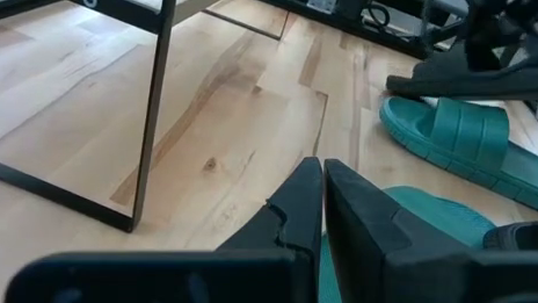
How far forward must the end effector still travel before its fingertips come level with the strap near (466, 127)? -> about 11.6 inches
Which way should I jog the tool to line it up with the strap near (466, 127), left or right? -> right
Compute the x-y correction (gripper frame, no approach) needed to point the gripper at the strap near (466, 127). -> right: 7.5 inches, down: 4.3 inches
